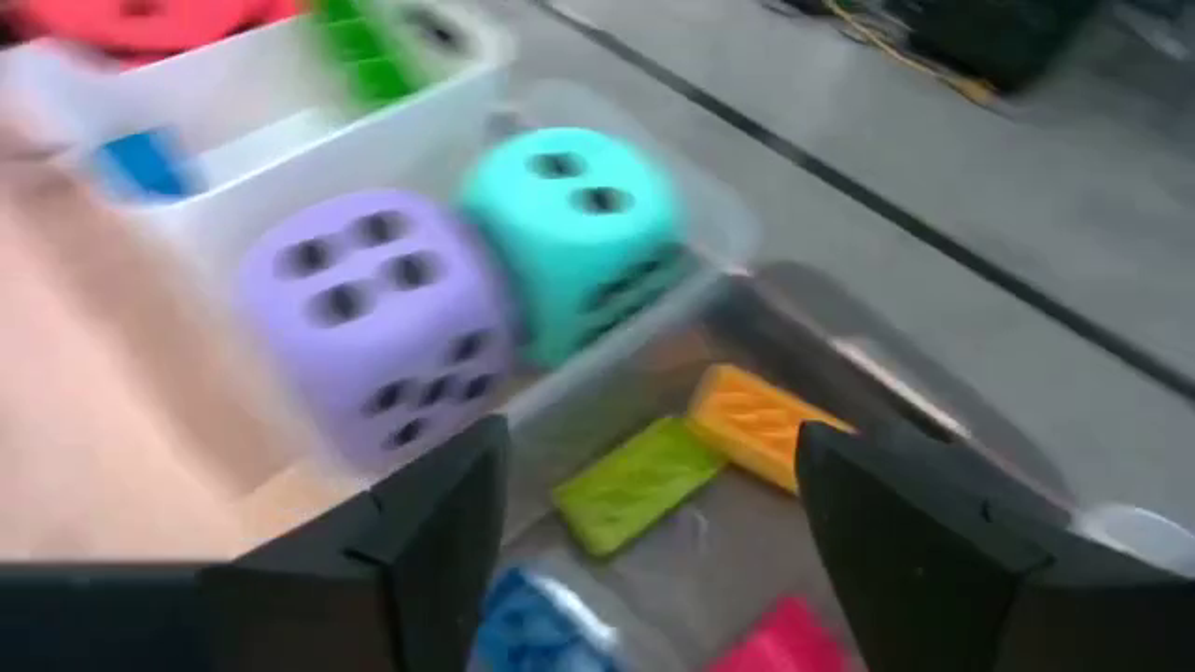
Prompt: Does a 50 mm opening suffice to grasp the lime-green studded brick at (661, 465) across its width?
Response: yep

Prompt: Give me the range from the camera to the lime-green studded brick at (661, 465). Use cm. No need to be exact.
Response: 26 cm

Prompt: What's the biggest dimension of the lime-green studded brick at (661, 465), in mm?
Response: 67 mm

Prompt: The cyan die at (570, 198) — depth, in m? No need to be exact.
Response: 0.25 m

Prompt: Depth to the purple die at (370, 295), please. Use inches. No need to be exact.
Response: 8 in

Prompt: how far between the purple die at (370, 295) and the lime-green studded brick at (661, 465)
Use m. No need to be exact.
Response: 0.14 m

